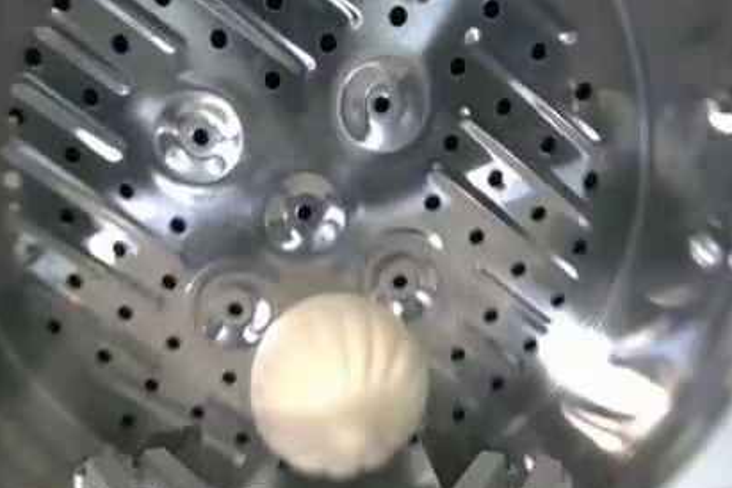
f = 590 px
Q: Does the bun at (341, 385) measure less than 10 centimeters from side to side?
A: Yes.
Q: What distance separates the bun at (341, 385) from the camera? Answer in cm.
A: 23 centimeters.
